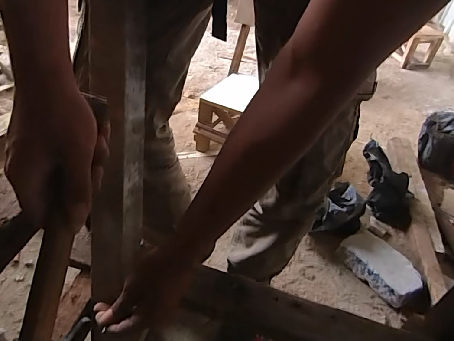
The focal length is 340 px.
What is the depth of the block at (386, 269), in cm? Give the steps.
Endpoints: (346, 238), (416, 299)
Actual span ≈ 25.1 cm
Span in pixels = √((416 - 346)² + (299 - 238)²) = 93 px
Depth = focal length × actual span / span in pixels = 340 × 25.1 / 93 = 91.8 cm
